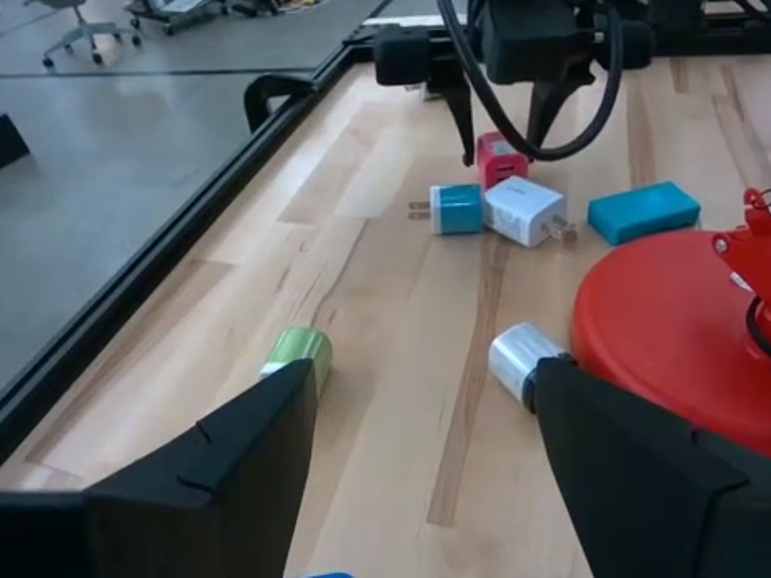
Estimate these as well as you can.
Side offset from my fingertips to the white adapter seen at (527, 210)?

Right by 3.3 in.

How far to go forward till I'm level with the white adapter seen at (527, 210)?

9.9 in.

